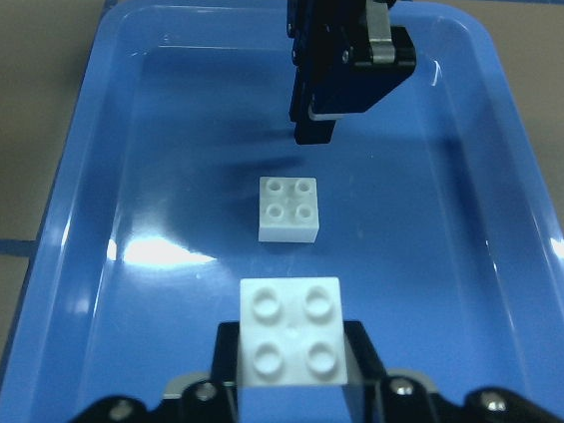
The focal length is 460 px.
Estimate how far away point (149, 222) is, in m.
0.266
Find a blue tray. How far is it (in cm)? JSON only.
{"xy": [440, 240], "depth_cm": 26.4}
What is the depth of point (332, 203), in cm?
27.5
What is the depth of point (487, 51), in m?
0.303
